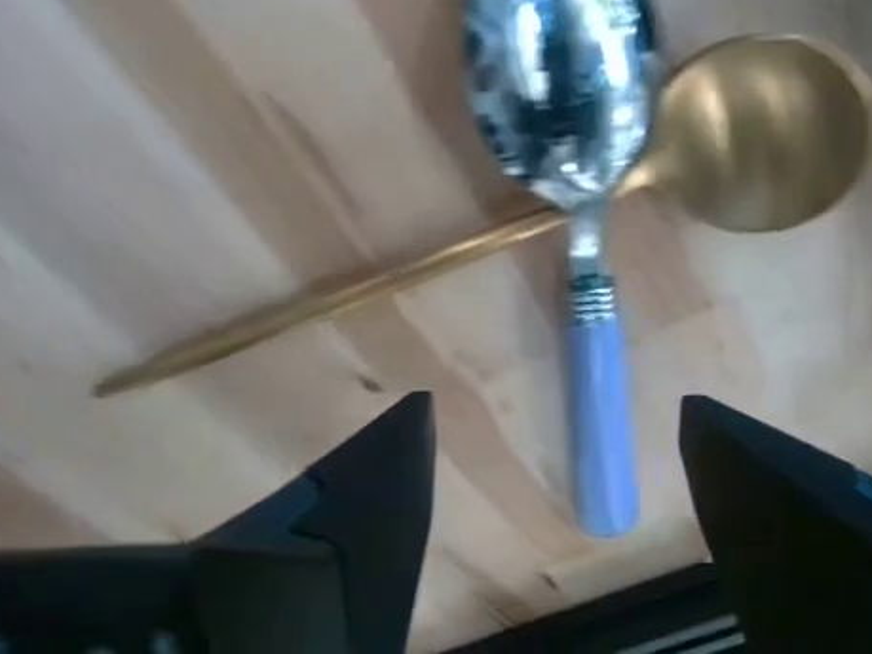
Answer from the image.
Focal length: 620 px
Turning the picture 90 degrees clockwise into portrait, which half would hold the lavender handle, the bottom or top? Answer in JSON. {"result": "bottom"}
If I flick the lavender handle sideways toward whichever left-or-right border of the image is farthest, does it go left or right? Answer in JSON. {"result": "left"}
